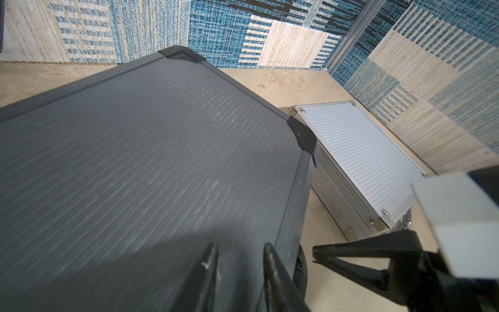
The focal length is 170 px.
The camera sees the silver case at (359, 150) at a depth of 27 centimetres.
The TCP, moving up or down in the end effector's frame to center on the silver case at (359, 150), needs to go 4 centimetres down.
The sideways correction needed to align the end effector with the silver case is 19 centimetres right.
